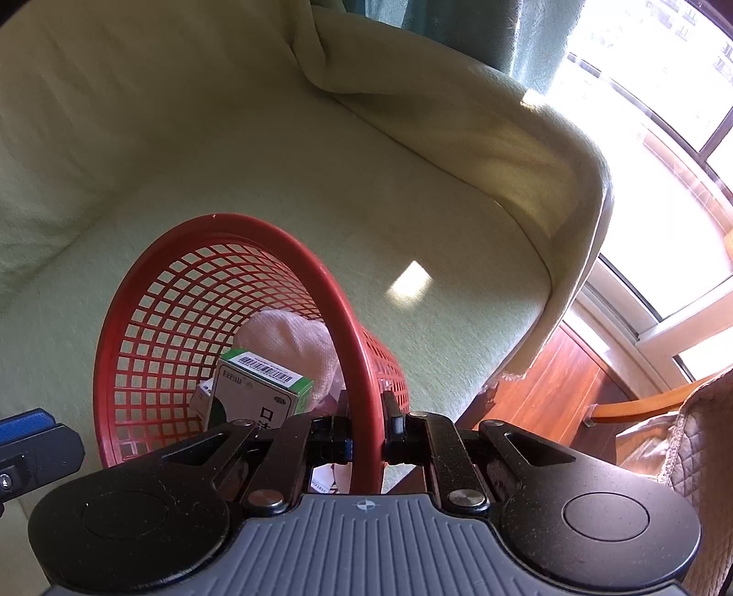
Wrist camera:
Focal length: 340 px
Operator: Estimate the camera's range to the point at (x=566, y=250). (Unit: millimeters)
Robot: 398 mm
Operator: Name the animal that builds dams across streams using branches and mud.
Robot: Beavers build dams across streams using branches and mud.
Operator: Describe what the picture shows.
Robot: A black gripper holds the rim of a red plastic basket containing a small green and white box and something soft and pink, on a surface covered with pale fabric near a bright window.
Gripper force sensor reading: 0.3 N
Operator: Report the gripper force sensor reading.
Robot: The gripper force sensor reads 0.3 N.
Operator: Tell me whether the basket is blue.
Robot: No, it's red.
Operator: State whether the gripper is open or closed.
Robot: The gripper is closed on the rim of the basket.
